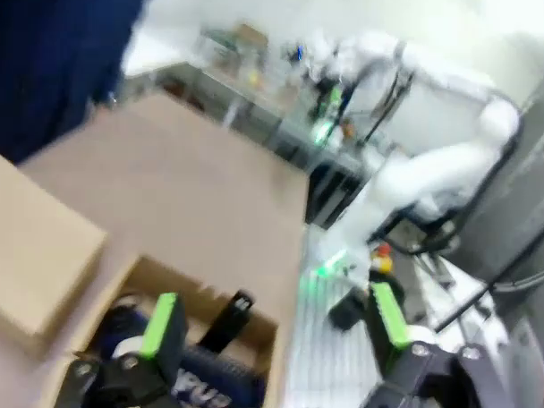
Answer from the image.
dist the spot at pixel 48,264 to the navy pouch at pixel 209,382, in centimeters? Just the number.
23.6

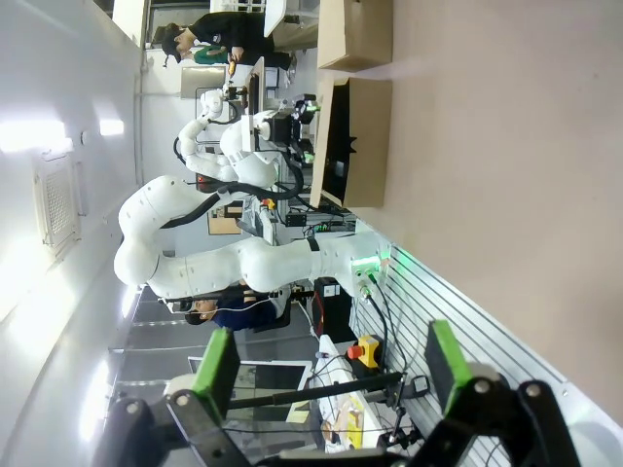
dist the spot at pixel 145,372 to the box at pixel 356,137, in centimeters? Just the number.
378.8

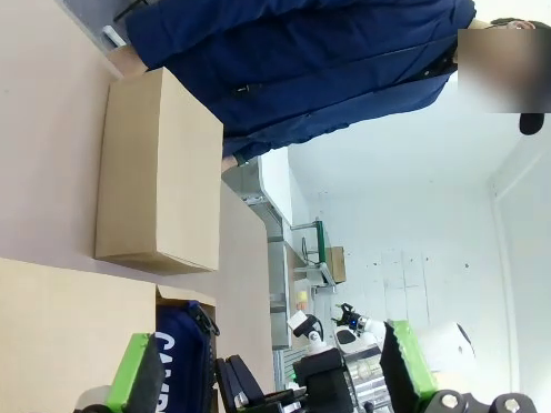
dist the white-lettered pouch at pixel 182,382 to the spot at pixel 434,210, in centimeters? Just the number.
353.5

